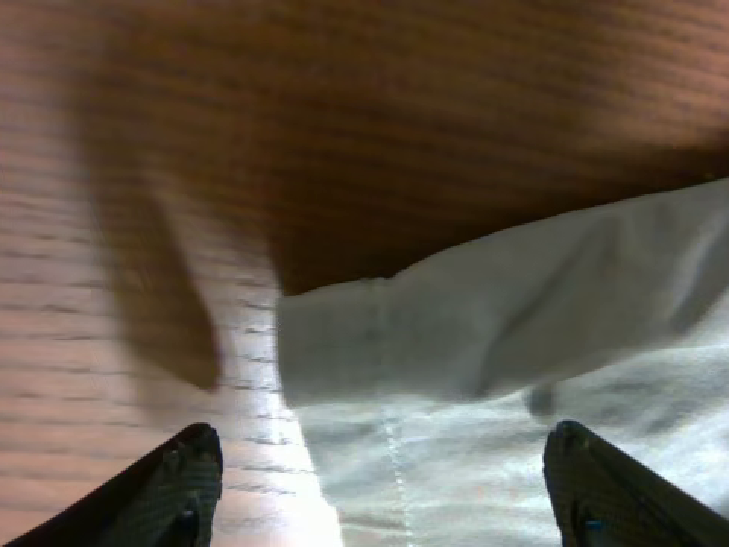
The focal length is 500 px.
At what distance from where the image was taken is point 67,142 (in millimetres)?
85

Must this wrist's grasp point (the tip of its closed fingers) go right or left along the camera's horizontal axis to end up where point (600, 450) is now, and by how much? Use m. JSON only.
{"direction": "right", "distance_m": 0.035}

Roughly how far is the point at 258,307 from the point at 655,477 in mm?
74

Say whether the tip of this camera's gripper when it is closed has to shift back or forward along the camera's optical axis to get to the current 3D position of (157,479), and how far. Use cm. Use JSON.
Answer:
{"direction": "back", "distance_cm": 2.1}

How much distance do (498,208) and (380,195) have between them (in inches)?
0.96

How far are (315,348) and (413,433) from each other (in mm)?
32

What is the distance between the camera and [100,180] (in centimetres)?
8.8

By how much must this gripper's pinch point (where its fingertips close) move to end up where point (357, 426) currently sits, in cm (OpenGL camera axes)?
(-0.5, 0.0, -1.6)

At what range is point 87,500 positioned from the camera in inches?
2.57

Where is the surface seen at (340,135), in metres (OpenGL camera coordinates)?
(-0.004, 0.025, -0.090)

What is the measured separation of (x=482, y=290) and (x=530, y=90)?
0.039 m

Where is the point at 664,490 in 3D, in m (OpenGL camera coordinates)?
(0.040, -0.029, -0.064)

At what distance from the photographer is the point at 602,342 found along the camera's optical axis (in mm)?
103

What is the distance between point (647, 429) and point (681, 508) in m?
0.065

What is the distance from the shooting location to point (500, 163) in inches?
3.74

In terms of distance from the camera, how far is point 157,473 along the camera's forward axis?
74 mm

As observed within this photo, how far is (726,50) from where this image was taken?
0.300 ft

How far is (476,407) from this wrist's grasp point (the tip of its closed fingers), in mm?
27

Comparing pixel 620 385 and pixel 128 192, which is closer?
pixel 128 192

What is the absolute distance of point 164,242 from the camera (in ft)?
0.308

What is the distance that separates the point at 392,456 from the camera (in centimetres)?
11.5

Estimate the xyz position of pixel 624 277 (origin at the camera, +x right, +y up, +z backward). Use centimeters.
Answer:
(5.4, -0.1, -10.0)

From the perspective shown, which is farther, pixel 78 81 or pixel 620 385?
pixel 620 385

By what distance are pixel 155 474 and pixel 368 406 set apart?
0.046 meters
